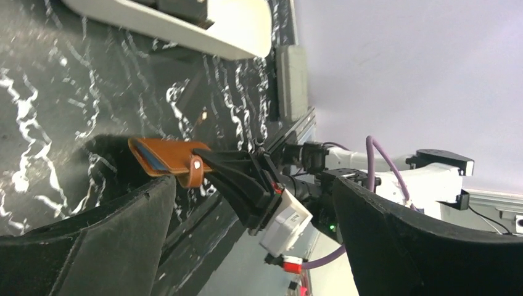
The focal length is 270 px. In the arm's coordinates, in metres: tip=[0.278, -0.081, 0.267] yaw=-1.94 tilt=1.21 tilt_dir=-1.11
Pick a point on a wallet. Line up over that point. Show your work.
Wallet: pixel (166, 157)
Going straight down, the gripper lands at: (41, 153)
Gap right in the picture ~ 0.092 m
Gap up in the picture ~ -0.010 m
Picture right, in the arm's axes = (cos(yaw), sin(yaw)) = (cos(-1.94), sin(-1.94)) = (-0.361, -0.933)
Picture up, in the arm's axes = (-sin(yaw), cos(yaw)) = (0.933, -0.361)
Move = gap right * picture right + gap up * picture up = 0.092 * (-0.361, -0.933) + (-0.010) * (0.933, -0.361) = (-0.043, -0.082) m
Target = tip + move = (0.278, -0.081) + (-0.043, -0.082) = (0.235, -0.163) m
Distance to move = sqrt((-0.043)**2 + (-0.082)**2) = 0.093 m
Lined up before moving (within 0.02 m)? 0.093 >= 0.02, so no
